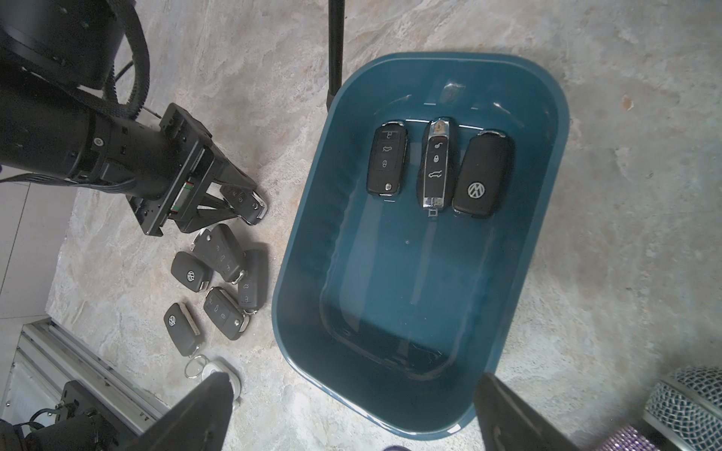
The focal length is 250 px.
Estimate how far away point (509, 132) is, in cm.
21.4
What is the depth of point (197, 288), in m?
0.329
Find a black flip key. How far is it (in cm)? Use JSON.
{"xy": [434, 182], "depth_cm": 21.9}
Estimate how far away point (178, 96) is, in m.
0.419
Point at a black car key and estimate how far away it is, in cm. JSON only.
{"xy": [387, 158], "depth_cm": 24.1}
